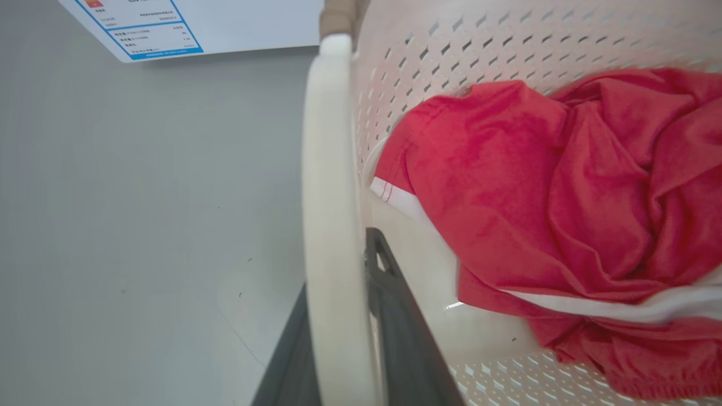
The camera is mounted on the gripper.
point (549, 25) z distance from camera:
160 millimetres
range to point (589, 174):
186 millimetres
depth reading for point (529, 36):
167 millimetres
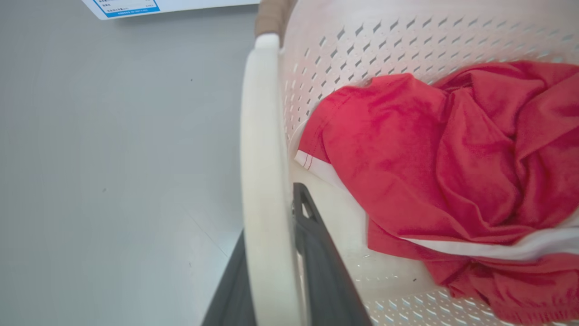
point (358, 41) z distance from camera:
157 millimetres
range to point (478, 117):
173 millimetres
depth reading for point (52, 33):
219 millimetres
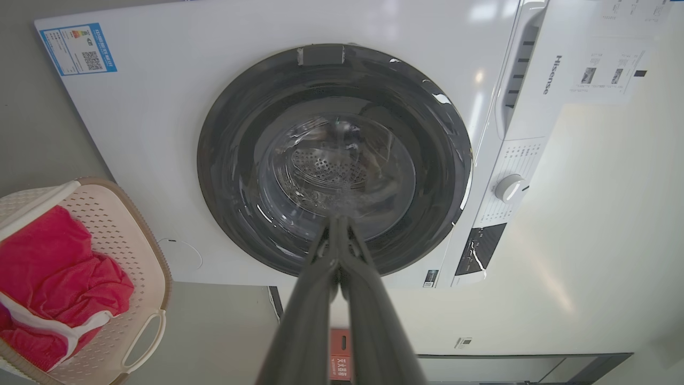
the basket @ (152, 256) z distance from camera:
504 millimetres
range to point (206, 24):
383 millimetres
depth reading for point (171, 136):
481 millimetres
